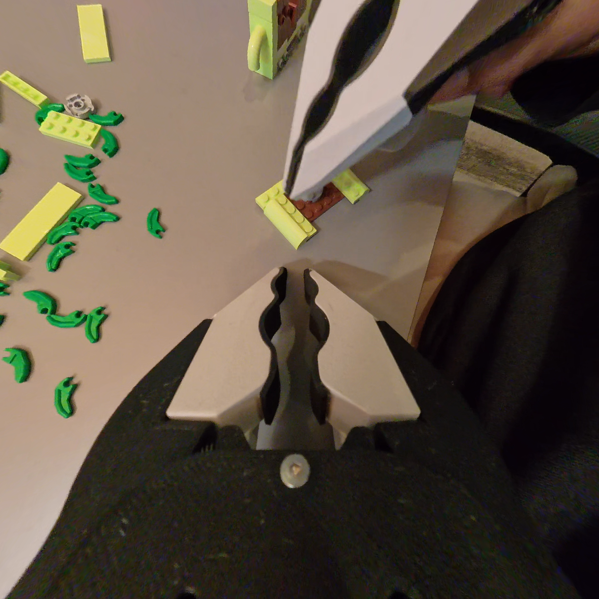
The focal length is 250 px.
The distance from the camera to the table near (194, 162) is 164 millimeters.
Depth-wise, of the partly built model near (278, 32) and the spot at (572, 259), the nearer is the spot at (572, 259).
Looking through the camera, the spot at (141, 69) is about 175 millimeters away.
